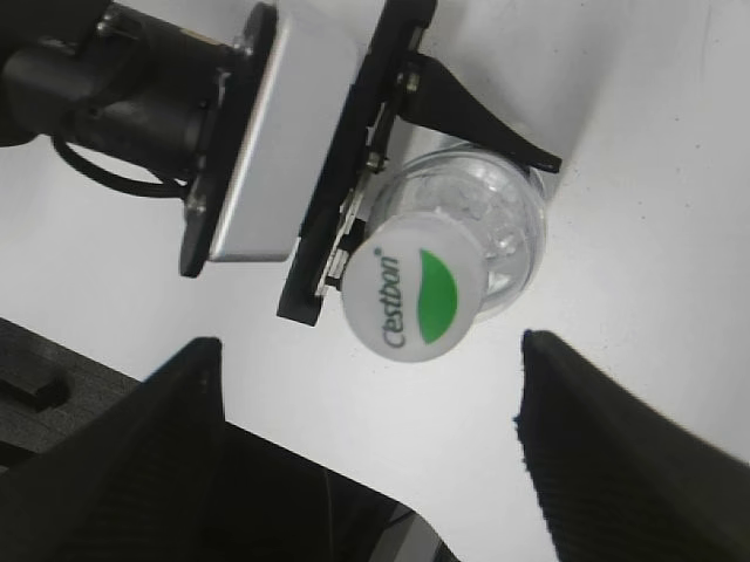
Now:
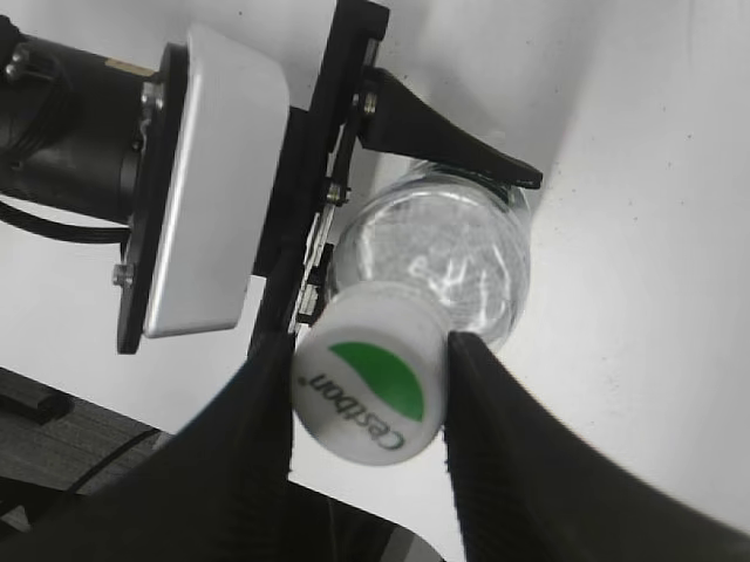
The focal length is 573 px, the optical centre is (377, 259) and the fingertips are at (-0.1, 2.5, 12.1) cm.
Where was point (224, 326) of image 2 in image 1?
[277, 257]
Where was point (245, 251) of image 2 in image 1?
[307, 188]
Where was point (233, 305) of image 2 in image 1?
[287, 238]
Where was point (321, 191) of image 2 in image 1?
[362, 158]
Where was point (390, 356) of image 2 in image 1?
[438, 261]
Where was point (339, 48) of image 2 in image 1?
[387, 34]
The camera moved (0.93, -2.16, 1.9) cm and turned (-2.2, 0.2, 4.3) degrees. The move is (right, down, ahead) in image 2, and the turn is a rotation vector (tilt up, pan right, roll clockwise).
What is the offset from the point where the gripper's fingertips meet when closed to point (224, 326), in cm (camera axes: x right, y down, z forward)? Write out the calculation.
Same point in image 1: (277, 257)
Lens distortion: small
Without the rotation = (277, 257) rotated by (2.2, -0.2, -4.3) degrees = (274, 243)
Shift in y = 243 - 326 = -83 px
Pixels from centre = 243 - 259 = -16 px
Depth = (focal length × move down - pixels from centre × move ahead) / shift = (573 × (-2.16) - (-16) × 1.9) / (-83) = (-1237.68 - (-30.4)) / (-83) = -1207.28 / (-83) = 14.5 cm
Right of the camera = (x - centre x) × depth / focal length = (224 - 377) × 14.5 / 573 = -3.9 cm
Down from the camera = (y - centre y) × depth / focal length = (326 - 259) × 14.5 / 573 = 1.7 cm
Offset = (right, down, depth) - fingertips = (-3.9, 1.7, 14.5) - (-0.1, 2.5, 12.1) = (-3.8, -0.8, 2.4) cm
If I closed now, would that point be between the fingertips? no
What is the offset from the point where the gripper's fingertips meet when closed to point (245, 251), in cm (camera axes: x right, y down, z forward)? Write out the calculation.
Same point in image 1: (307, 188)
Lens distortion: small
Without the rotation = (307, 188) rotated by (2.2, -0.2, -4.3) degrees = (299, 171)
Shift in y = 171 - 251 = -80 px
Pixels from centre = 171 - 259 = -88 px
Depth = (focal length × move down - pixels from centre × move ahead) / shift = (573 × (-2.16) - (-88) × 1.9) / (-80) = (-1237.68 - (-167.2)) / (-80) = -1070.48 / (-80) = 13.4 cm
Right of the camera = (x - centre x) × depth / focal length = (245 - 377) × 13.4 / 573 = -3.1 cm
Down from the camera = (y - centre y) × depth / focal length = (251 - 259) × 13.4 / 573 = -0.2 cm
Offset = (right, down, depth) - fingertips = (-3.1, -0.2, 13.4) - (-0.1, 2.5, 12.1) = (-3.0, -2.7, 1.3) cm
If I closed now, would that point be between the fingertips? no
